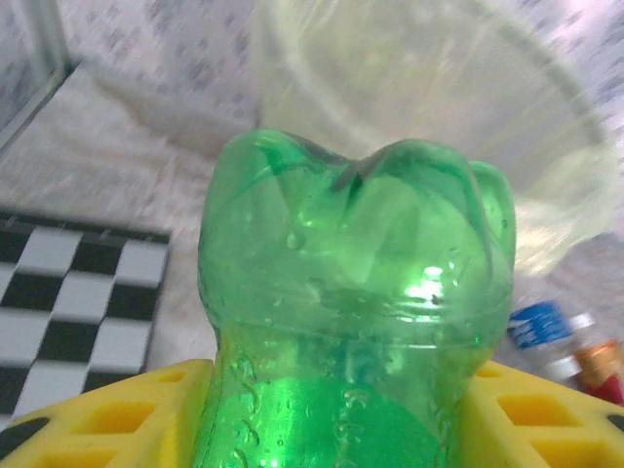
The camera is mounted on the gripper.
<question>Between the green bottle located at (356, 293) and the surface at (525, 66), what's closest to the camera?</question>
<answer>green bottle located at (356, 293)</answer>
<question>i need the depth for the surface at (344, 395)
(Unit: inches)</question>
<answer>2.4</answer>
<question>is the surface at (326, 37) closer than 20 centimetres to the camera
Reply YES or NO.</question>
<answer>NO.</answer>
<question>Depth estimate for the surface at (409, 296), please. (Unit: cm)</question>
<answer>6.5</answer>
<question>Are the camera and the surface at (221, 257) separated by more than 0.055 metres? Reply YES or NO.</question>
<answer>YES.</answer>
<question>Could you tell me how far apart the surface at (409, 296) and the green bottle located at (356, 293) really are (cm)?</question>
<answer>0.9</answer>
